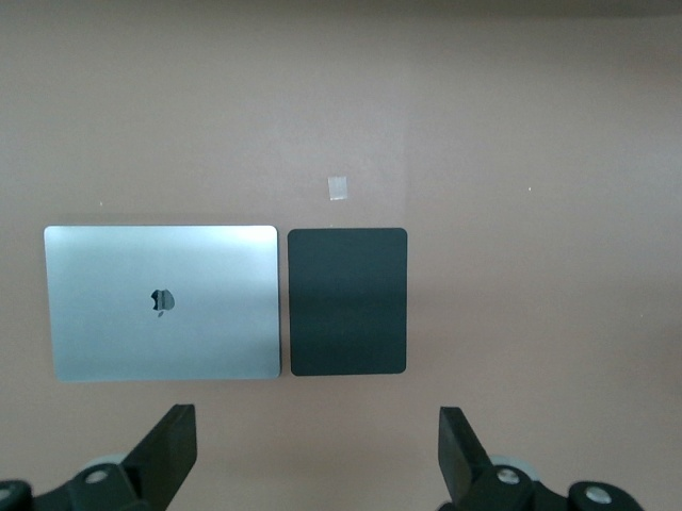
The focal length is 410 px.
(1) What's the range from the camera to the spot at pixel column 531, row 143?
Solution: 56.2 centimetres.
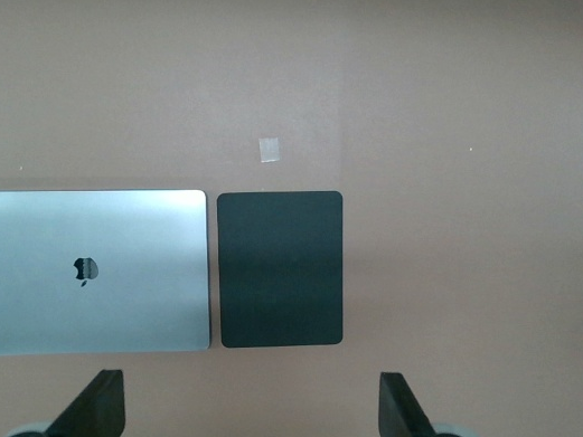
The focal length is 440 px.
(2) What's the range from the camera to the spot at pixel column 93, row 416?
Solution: 12.6 centimetres.
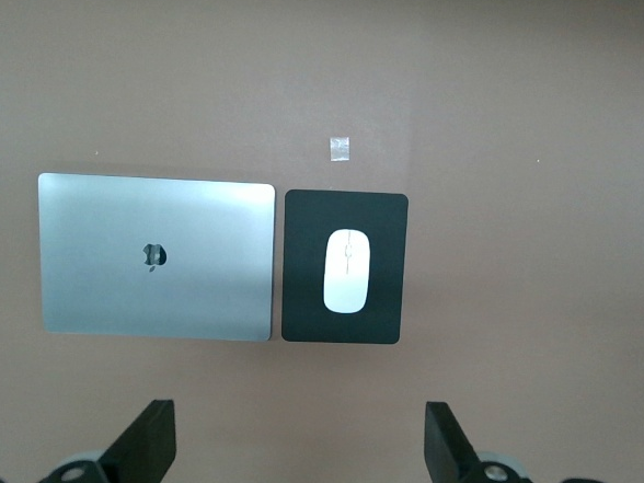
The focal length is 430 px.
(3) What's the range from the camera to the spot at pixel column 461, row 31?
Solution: 54.1 centimetres.
